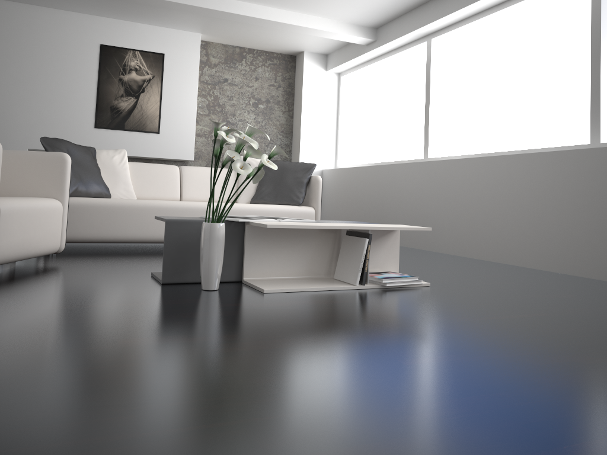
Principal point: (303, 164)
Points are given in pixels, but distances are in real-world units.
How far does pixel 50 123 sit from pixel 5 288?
13.6ft

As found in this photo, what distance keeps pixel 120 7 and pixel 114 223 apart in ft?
10.0

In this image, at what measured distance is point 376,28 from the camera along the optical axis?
617 centimetres

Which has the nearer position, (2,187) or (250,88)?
(2,187)

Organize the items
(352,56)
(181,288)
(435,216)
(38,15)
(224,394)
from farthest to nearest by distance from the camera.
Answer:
(352,56) > (38,15) > (435,216) > (181,288) > (224,394)

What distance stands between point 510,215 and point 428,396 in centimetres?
323

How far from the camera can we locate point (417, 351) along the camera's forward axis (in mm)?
1556

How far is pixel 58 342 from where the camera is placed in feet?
4.89

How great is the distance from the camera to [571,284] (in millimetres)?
3154

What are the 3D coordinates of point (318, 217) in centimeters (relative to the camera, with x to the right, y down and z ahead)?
(13, 46, 461)

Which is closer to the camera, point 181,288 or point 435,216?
point 181,288

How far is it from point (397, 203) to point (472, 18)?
2.00 m

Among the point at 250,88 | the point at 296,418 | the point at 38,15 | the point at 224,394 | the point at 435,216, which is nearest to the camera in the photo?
the point at 296,418

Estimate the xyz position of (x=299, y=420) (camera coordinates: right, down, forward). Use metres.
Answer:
(-0.01, 0.51, 1.03)

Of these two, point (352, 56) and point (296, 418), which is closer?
point (296, 418)

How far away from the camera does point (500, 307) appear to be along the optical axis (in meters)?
2.30

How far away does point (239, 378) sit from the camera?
1.26 m

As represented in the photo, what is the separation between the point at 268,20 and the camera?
565 cm

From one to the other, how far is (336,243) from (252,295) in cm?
71

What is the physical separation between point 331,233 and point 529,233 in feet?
6.18

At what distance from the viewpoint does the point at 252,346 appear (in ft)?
5.02

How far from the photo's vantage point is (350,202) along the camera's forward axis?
6.49 m

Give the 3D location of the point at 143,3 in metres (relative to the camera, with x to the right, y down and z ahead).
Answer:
(-1.63, -1.64, 5.32)
